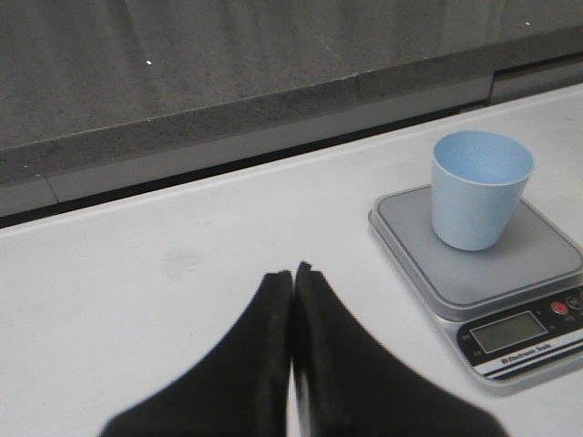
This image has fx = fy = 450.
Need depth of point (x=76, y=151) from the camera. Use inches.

19.1

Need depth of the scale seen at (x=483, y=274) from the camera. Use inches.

14.7

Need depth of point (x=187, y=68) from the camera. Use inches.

23.2

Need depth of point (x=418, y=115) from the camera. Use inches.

24.8

